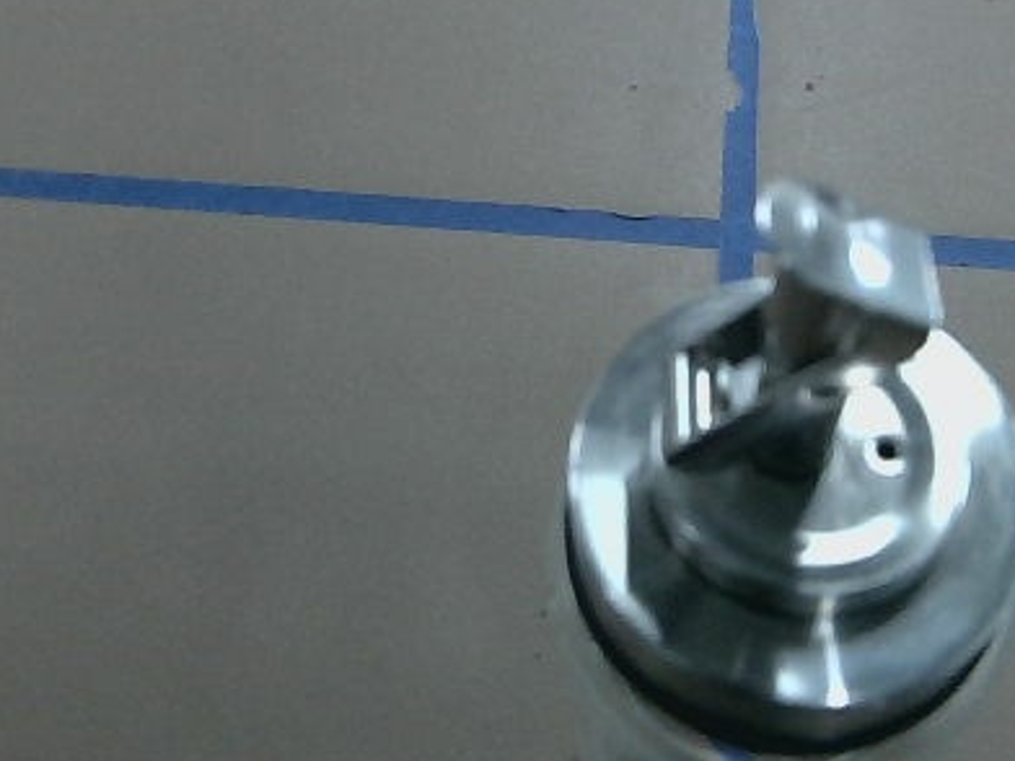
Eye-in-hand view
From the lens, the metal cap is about 12 cm away.
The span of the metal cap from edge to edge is 5 cm.
